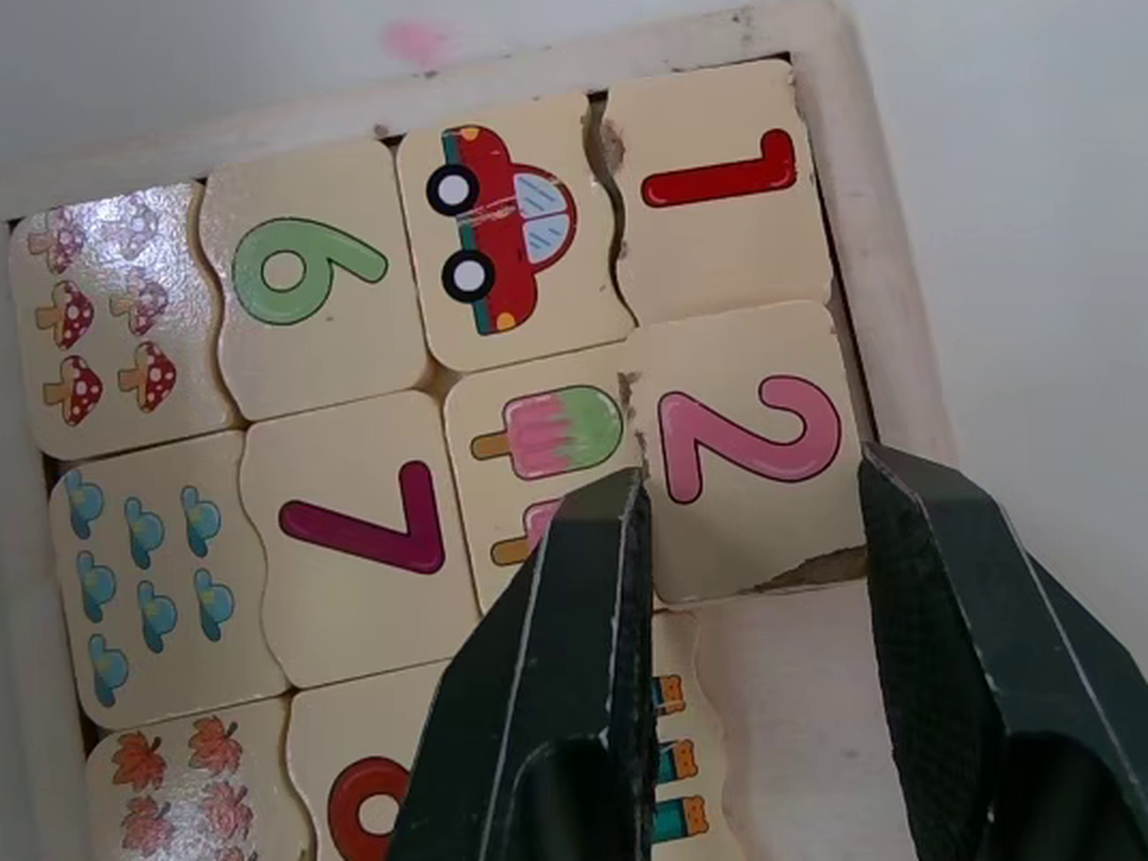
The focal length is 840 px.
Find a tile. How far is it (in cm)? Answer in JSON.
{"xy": [305, 234], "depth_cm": 11.3}
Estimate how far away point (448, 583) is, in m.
0.11
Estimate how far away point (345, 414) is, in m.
0.11
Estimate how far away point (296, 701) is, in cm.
10.9
